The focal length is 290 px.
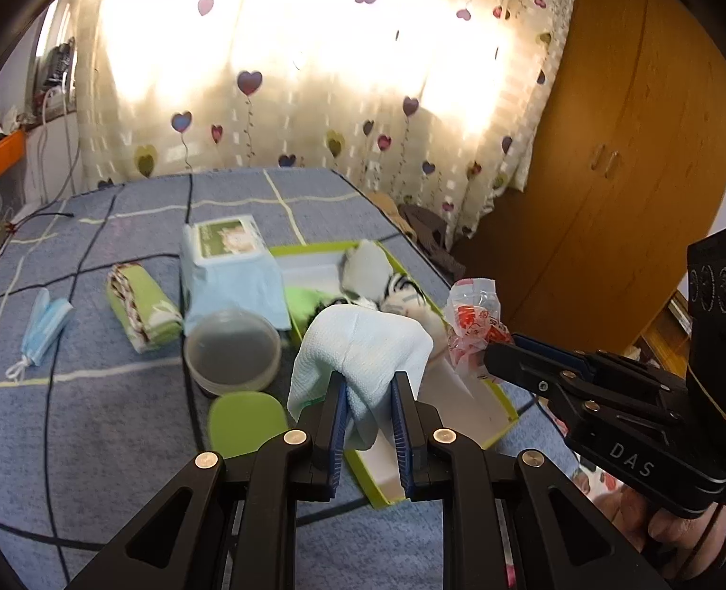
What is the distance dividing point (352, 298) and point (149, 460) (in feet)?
0.85

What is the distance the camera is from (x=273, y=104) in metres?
0.55

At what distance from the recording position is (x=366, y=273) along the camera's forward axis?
0.32 metres

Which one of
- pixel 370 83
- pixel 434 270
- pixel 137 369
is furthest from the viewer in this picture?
pixel 370 83

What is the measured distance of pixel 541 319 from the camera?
2.939ft

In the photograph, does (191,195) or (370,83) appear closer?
(191,195)

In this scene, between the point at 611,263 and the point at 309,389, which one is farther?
the point at 611,263

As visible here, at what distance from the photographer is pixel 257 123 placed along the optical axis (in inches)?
22.84

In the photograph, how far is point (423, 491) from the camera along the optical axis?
0.06 m

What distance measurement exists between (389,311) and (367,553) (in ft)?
0.69

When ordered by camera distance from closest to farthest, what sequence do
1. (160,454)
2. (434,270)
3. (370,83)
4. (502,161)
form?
(160,454)
(434,270)
(370,83)
(502,161)

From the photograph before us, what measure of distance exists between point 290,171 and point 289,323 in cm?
47.4

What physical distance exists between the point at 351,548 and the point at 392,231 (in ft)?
1.41

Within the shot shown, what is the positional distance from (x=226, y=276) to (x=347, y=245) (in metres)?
0.18

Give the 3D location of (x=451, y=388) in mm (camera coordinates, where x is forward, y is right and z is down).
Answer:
(274, 89, 93)

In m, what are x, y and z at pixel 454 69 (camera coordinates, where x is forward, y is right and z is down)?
(0.657, 0.272, -0.685)

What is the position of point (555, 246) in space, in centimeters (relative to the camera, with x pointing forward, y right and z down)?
(81.1, 64.0, -16.8)

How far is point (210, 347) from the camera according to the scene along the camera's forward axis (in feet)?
0.59

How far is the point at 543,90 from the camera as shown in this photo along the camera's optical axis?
645mm

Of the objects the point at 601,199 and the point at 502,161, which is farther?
the point at 502,161

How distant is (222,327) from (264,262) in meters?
0.08

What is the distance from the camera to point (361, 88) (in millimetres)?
589

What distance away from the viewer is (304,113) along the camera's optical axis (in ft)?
1.95
